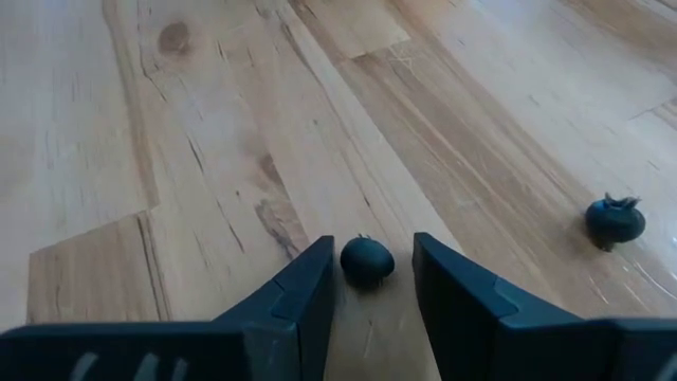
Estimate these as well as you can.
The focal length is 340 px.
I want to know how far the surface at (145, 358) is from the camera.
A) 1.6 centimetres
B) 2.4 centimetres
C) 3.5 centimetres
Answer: C
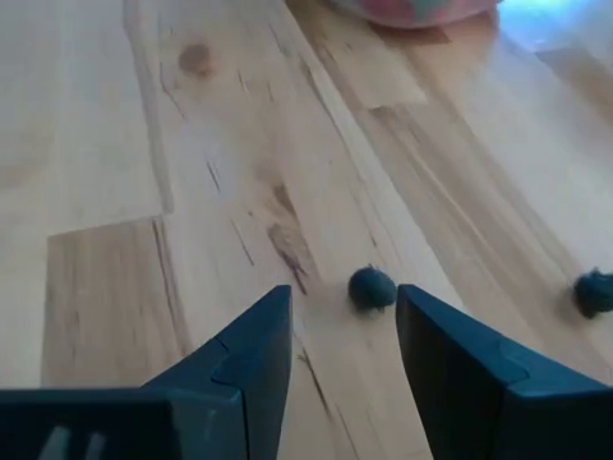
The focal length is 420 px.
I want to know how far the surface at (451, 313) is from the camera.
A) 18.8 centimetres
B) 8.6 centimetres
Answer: B
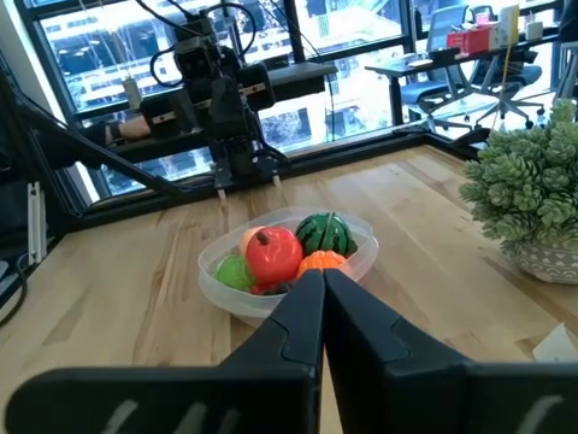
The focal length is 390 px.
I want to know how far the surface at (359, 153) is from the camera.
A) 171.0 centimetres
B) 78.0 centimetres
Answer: B
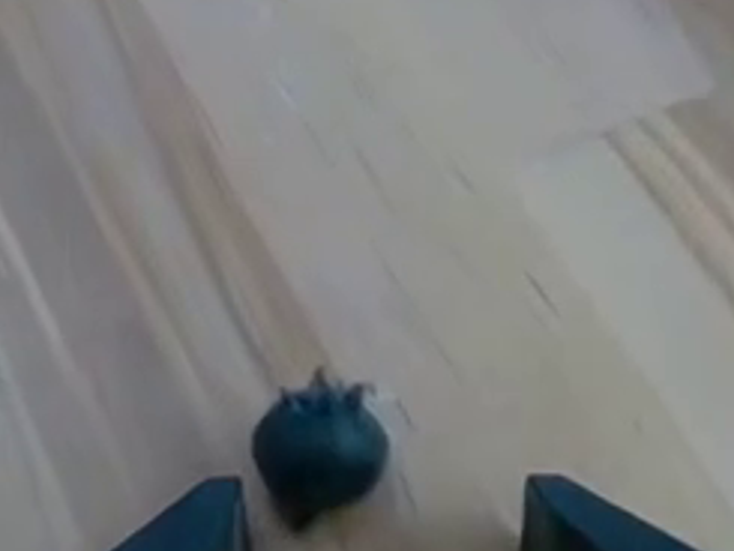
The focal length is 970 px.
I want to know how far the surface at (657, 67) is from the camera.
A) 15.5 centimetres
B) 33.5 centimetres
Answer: A
